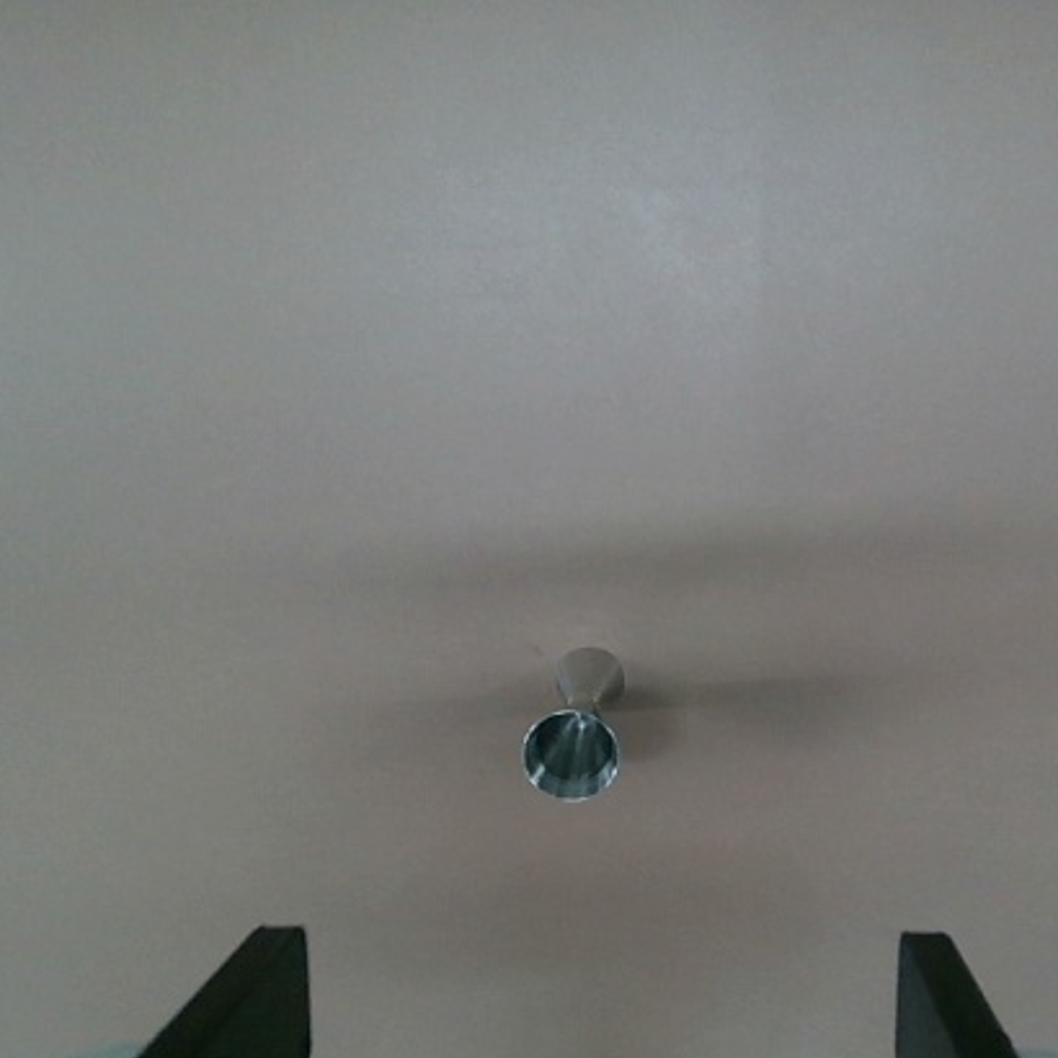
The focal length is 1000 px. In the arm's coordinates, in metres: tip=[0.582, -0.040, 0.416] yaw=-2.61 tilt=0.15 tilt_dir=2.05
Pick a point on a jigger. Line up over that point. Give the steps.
Jigger: pixel (574, 741)
Spot straight below the gripper: (658, 502)
Gap right in the image ≈ -0.042 m
Gap up in the image ≈ -0.102 m
Image right, in the arm's axes = (cos(yaw), sin(yaw)) = (cos(-2.61), sin(-2.61)) = (-0.862, -0.507)
Image up, in the arm's axes = (-sin(yaw), cos(yaw)) = (0.507, -0.862)
Move = gap right × image right + gap up × image up = -0.042 × (-0.862, -0.507) + (-0.102) × (0.507, -0.862) = (-0.016, 0.109) m
Target = tip + move = (0.582, -0.040) + (-0.016, 0.109) = (0.566, 0.069) m
Distance to move = √((-0.016)² + 0.109²) = 0.110 m
Lined up already (within 0.02 m)? 0.110 ≥ 0.02, so no
